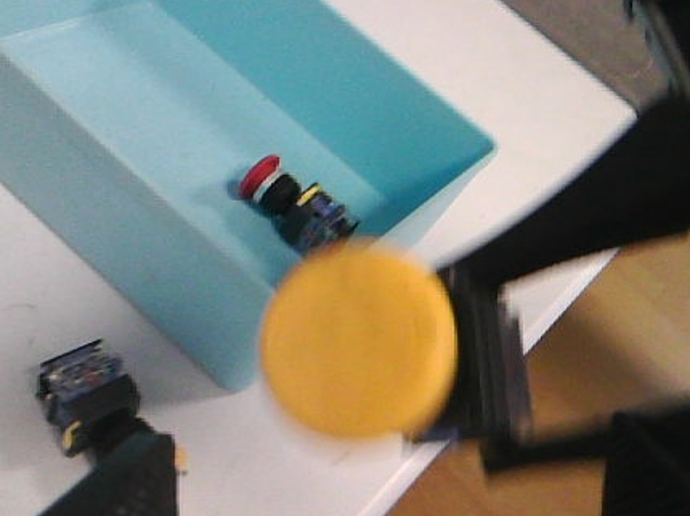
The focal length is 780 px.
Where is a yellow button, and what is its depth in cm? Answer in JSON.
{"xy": [358, 335], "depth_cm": 13.5}
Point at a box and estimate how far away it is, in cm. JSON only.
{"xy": [113, 48], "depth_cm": 57.6}
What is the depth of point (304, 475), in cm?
42.5
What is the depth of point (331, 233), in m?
0.509
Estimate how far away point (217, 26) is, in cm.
61.7
